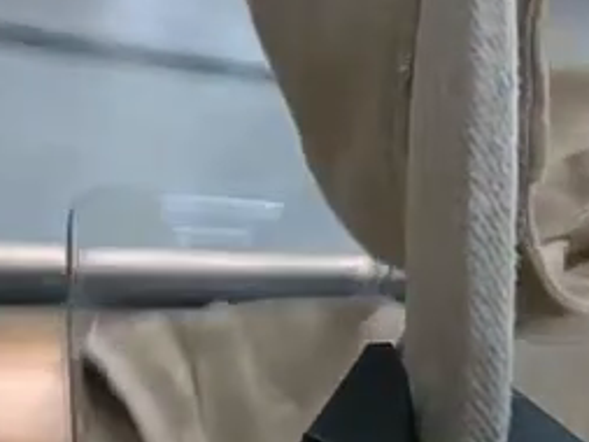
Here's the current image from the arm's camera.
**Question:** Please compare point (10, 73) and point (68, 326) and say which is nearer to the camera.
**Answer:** Going with point (68, 326).

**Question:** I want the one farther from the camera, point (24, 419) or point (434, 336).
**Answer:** Point (24, 419) is further.

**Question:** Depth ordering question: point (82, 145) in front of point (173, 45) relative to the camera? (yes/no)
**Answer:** yes

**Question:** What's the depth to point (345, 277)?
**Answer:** It's 490 millimetres away.

